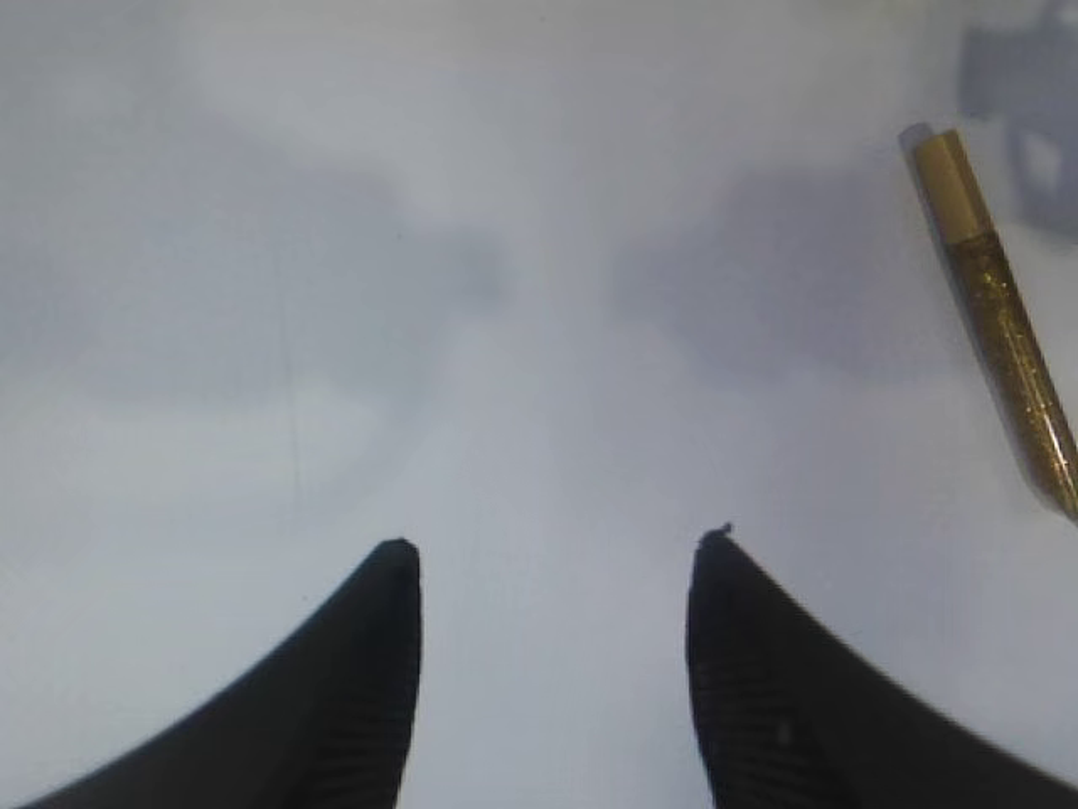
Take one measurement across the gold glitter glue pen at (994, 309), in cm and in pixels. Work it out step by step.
True size ~ 12.1 cm
Opposite edges: (931, 139), (1072, 518)
Apparent size = sqrt((1072 - 931)**2 + (518 - 139)**2) = 404 px
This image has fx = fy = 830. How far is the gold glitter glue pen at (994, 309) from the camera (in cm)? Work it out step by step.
Distance from the camera = focal length * true size / apparent size = 830 * 12.1 / 404 = 24.9 cm
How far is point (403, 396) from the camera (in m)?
0.237
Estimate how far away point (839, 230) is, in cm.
24.9
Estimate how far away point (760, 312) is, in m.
0.248
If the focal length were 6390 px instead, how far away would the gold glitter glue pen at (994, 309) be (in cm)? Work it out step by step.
Distance from the camera = focal length * true size / apparent size = 6390 * 12.1 / 404 = 191.4 cm
